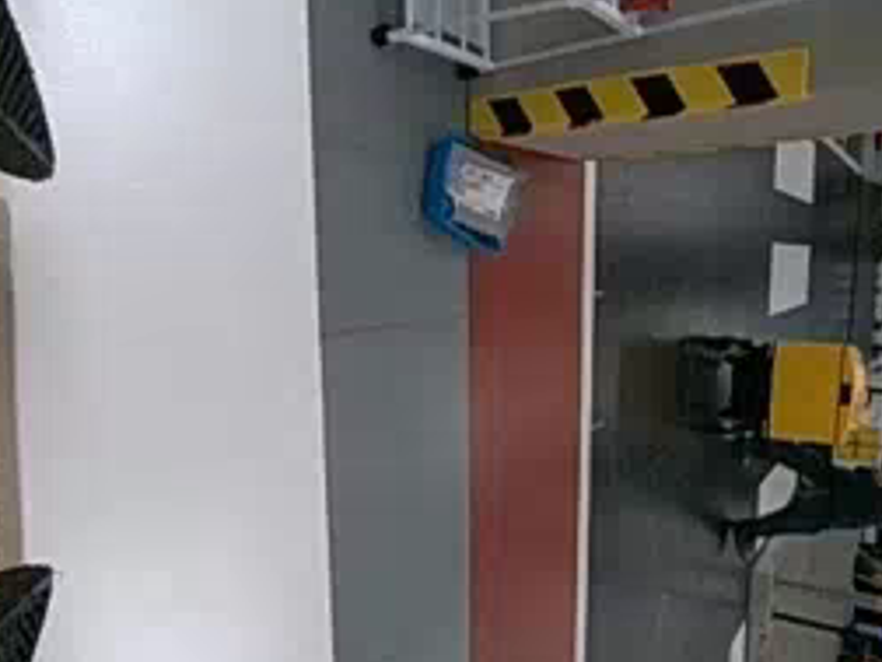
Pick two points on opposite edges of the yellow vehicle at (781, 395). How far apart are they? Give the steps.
True size ≈ 50.9 cm
Opposite edges: (779, 438), (785, 344)
Size in pixels = √((785 − 779)² + (438 − 344)²) = 94 px
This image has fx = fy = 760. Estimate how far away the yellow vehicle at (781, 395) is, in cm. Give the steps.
Depth = focal length × true size / size in pixels = 760 × 50.9 / 94 = 411.5 cm
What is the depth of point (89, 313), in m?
0.296
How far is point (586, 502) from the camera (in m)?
2.960
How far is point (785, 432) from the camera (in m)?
4.047
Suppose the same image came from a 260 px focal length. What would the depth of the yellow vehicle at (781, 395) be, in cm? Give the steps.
Depth = focal length × true size / size in pixels = 260 × 50.9 / 94 = 140.8 cm
